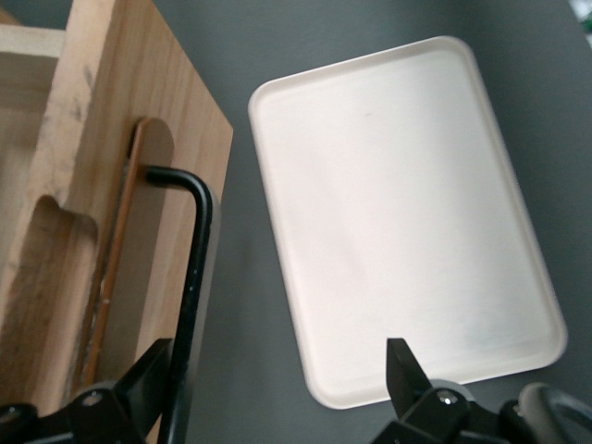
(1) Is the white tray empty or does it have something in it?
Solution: The white tray is empty.
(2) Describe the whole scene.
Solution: A pale, shallow tray with rounded corners lies on a dark grey surface. To its left is a light wooden piece of furniture with a black bar handle on its front. Black gripper parts show along the bottom edge of the photo.
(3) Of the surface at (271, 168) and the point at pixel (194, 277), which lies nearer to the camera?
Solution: the point at pixel (194, 277)
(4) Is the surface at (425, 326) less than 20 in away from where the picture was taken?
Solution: yes
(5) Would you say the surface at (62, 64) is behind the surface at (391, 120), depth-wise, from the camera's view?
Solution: no
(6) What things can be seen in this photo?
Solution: There is a white tray, a wooden piece of furniture with a black handle, a dark grey surface and parts of a black gripper.
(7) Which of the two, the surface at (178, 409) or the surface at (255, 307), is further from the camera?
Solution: the surface at (255, 307)
